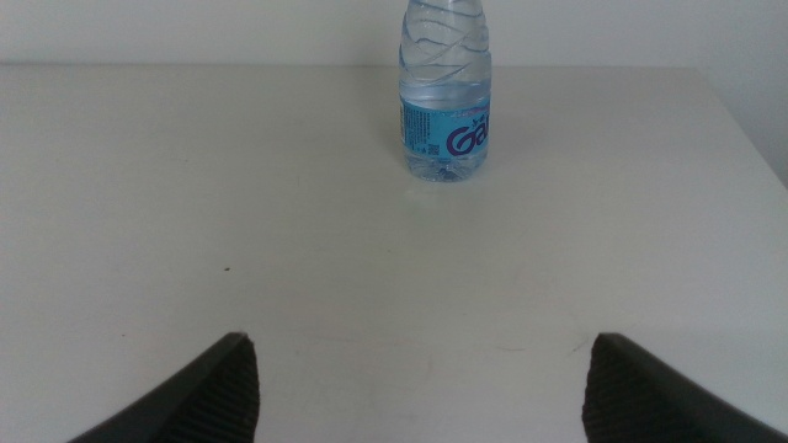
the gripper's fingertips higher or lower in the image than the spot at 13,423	higher
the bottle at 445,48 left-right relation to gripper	right
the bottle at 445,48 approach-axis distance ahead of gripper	29 cm
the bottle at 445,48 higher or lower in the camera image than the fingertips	higher
